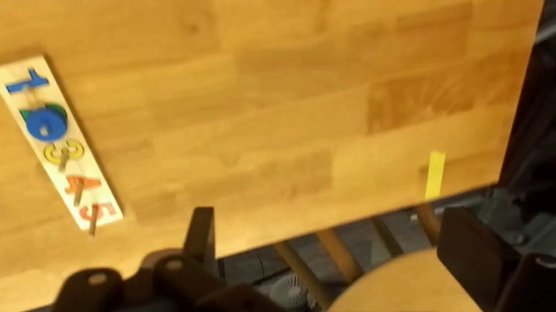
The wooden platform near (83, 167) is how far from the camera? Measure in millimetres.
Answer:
479mm
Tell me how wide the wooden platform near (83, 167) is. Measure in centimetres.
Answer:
5.9cm
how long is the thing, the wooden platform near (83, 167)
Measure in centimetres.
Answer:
21.3cm
